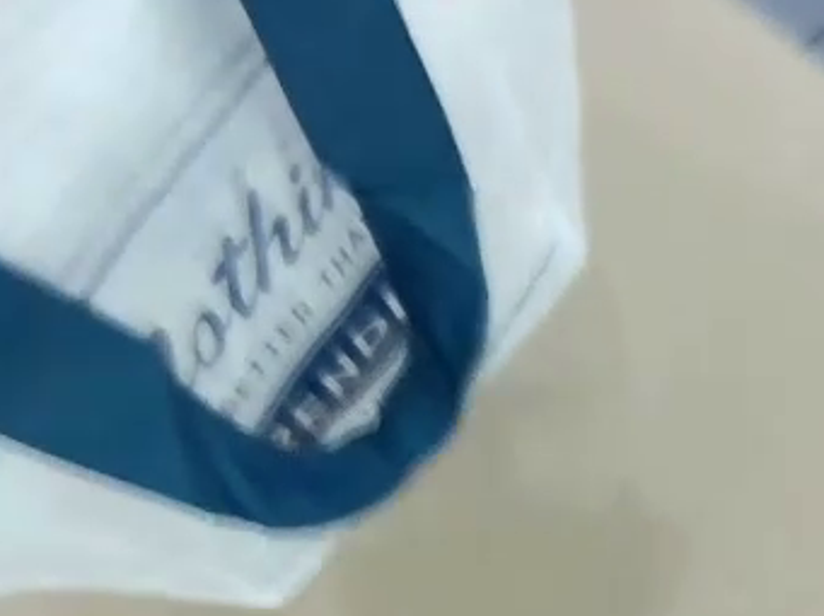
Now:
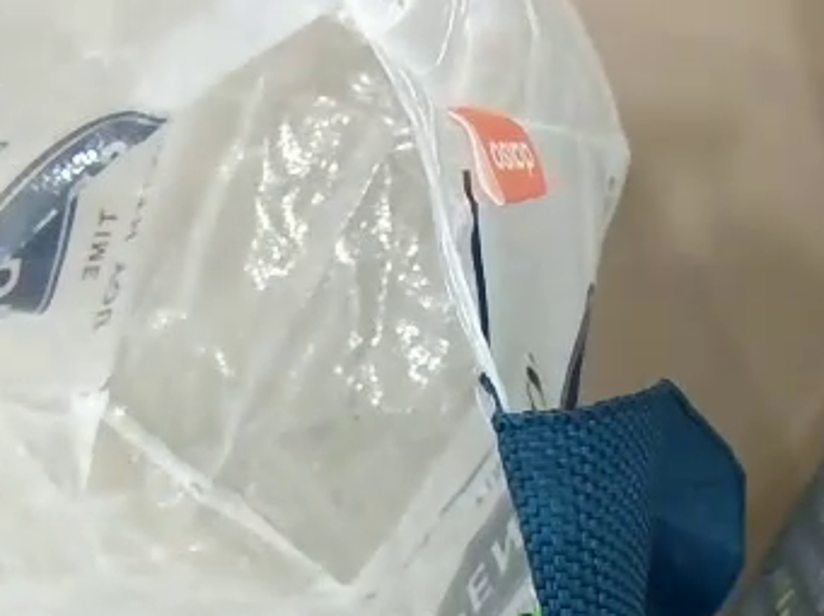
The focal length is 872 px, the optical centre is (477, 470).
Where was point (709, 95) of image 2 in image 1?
[671, 290]
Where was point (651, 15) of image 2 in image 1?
[645, 214]
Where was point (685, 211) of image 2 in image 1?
[625, 376]
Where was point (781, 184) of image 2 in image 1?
[708, 377]
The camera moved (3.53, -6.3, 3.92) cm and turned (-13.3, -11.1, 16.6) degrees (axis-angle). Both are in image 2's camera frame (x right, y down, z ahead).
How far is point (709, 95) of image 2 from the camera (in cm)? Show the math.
Same point in image 1: (671, 290)
Lens distortion: too large to triangulate
Estimated depth ~ 32.8 cm
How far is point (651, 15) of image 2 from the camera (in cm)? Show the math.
Same point in image 1: (645, 214)
Lens distortion: too large to triangulate
Estimated depth ~ 32.4 cm
